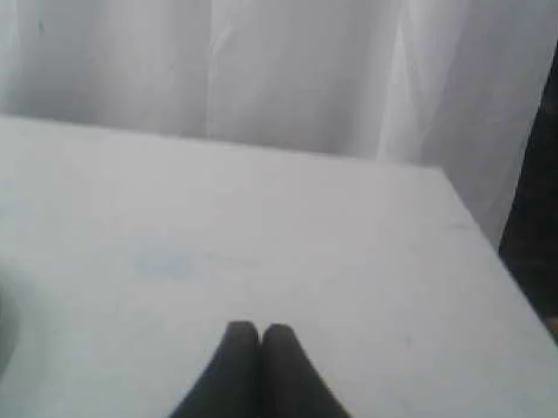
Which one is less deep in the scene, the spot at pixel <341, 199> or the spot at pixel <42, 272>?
Going with the spot at pixel <42, 272>.
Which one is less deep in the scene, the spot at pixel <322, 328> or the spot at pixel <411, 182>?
Going with the spot at pixel <322, 328>.
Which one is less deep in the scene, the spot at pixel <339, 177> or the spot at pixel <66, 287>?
Going with the spot at pixel <66, 287>.
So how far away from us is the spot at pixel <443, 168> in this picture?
Maybe 79.7 centimeters.
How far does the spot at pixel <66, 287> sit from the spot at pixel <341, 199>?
Just about 30.8 centimeters.
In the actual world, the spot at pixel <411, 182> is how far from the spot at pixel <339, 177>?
Best guess: 8.6 centimeters.
